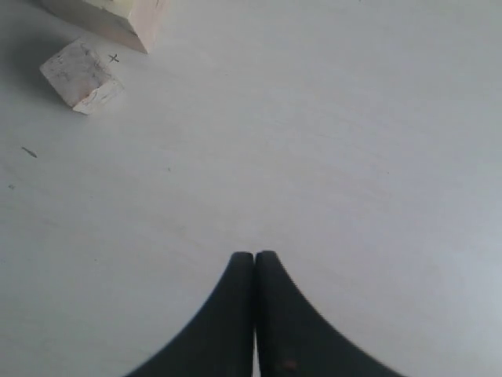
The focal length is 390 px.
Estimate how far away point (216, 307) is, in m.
0.084
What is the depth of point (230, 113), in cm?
34.3
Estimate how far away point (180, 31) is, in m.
0.338
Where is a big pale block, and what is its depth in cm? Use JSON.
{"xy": [129, 23], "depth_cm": 26.2}
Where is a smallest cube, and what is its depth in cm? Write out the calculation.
Location: (75, 71)
Edge pixels: (60, 96), (101, 62)
Apparent size = √((101 − 60)² + (96 − 62)²) = 53 px
True size ≈ 4.0 cm
Distance from the camera = focal length × true size ÷ apparent size = 390 × 4.0 ÷ 53 = 29.4 cm
